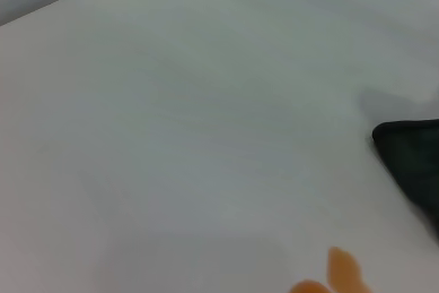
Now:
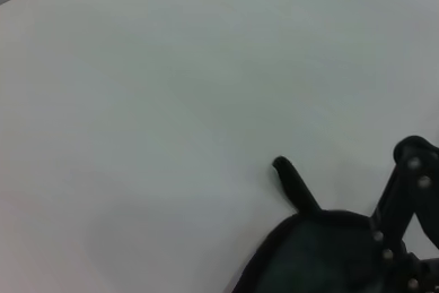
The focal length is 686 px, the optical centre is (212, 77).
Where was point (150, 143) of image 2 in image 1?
[165, 148]
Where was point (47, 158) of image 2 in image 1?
[67, 158]
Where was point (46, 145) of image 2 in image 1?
[66, 146]
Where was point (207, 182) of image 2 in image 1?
[219, 187]
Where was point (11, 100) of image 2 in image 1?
[34, 102]
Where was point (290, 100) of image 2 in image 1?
[302, 113]
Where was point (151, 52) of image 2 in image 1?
[169, 64]
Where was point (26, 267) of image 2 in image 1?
[44, 258]
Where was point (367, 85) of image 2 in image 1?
[377, 102]
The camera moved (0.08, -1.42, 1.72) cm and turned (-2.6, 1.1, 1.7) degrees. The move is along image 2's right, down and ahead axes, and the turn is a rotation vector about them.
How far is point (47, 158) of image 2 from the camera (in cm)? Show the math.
Match in image 1: (67, 158)
Lens distortion: small
With the camera's turn undone = (67, 158) rotated by (2.6, -1.1, -1.7) degrees = (56, 131)
Parallax in y = 131 - 158 = -27 px
Pixels from centre = 131 - 77 = 54 px
Depth = (focal length · move down - pixels from centre · move ahead) / parallax = (686 · (-1.42) - 54 · 1.72) / (-27) = (-974.12 - 92.88) / (-27) = -1067 / (-27) = 39.5 cm
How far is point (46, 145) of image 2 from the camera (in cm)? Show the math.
Match in image 1: (66, 146)
Lens distortion: small
With the camera's turn undone = (66, 146) rotated by (2.6, -1.1, -1.7) degrees = (54, 119)
Parallax in y = 119 - 145 = -26 px
Pixels from centre = 119 - 77 = 42 px
Depth = (focal length · move down - pixels from centre · move ahead) / parallax = (686 · (-1.42) - 42 · 1.72) / (-26) = (-974.12 - 72.24) / (-26) = -1046.36 / (-26) = 40.2 cm
